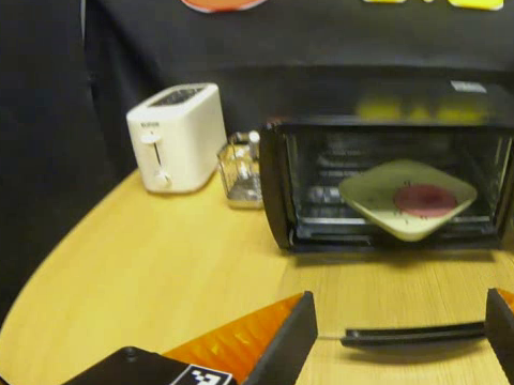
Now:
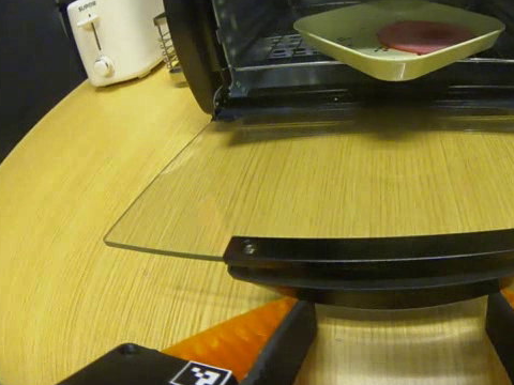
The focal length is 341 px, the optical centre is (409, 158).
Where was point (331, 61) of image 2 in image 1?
[366, 220]
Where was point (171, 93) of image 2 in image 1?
[225, 209]
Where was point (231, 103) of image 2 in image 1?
[299, 241]
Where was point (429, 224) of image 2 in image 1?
[430, 318]
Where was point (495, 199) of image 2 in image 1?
[466, 304]
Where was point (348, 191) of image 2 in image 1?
[382, 300]
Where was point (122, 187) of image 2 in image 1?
[216, 289]
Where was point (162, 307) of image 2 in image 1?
hidden
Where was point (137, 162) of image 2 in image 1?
[223, 271]
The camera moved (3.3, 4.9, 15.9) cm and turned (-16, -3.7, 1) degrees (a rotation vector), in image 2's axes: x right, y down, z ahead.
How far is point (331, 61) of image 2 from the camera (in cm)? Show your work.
In image 1: (366, 220)
Lens distortion: too large to triangulate
Estimated depth ≈ 23.4 cm
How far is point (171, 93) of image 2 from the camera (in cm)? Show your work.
In image 1: (225, 209)
Lens distortion: too large to triangulate
Estimated depth ≈ 30.3 cm
